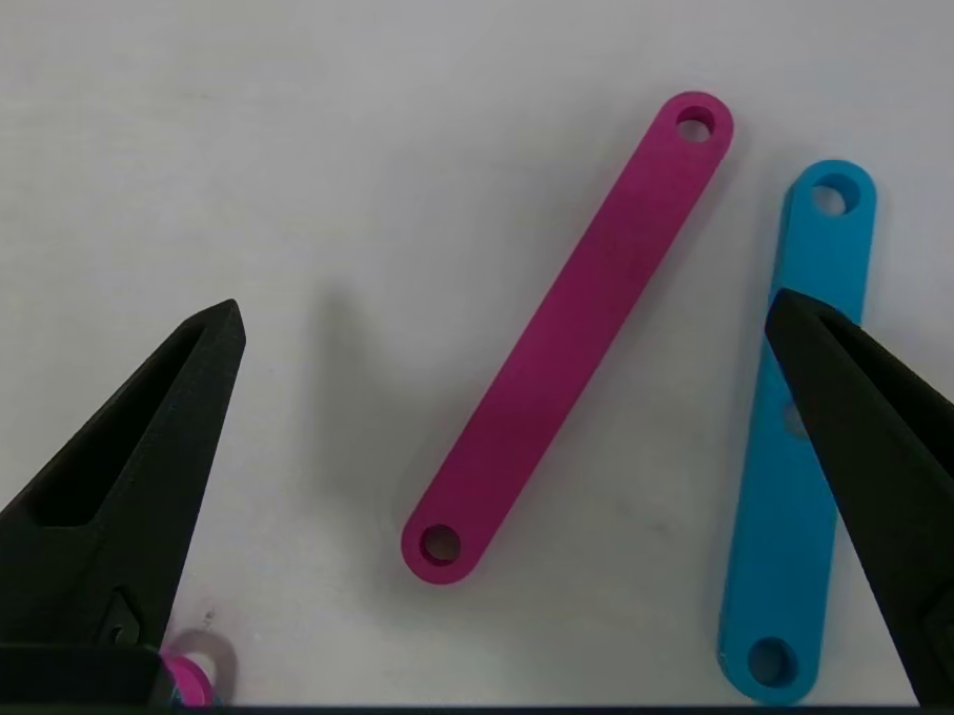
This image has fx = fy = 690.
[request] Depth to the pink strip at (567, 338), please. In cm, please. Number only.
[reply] 15.3
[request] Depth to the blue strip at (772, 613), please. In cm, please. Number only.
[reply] 13.9
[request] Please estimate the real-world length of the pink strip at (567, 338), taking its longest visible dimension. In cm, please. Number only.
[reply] 12.8
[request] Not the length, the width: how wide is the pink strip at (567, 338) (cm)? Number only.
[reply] 1.7
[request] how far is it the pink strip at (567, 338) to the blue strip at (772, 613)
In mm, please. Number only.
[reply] 70
